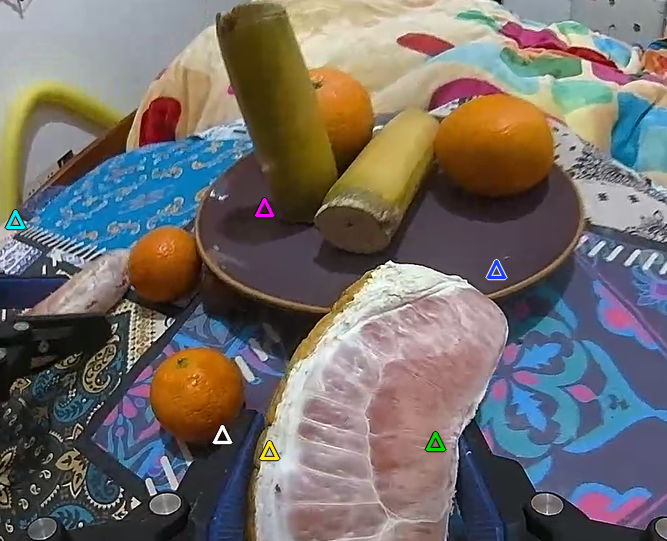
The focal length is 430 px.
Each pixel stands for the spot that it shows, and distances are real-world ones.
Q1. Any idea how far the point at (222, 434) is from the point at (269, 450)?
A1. about 50 millimetres

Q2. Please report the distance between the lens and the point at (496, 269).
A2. about 173 millimetres

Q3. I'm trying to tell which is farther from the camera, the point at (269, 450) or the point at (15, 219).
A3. the point at (15, 219)

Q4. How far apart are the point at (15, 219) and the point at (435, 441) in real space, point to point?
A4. about 670 millimetres

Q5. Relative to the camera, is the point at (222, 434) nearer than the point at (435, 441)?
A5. no

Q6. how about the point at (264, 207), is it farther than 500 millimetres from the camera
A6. no

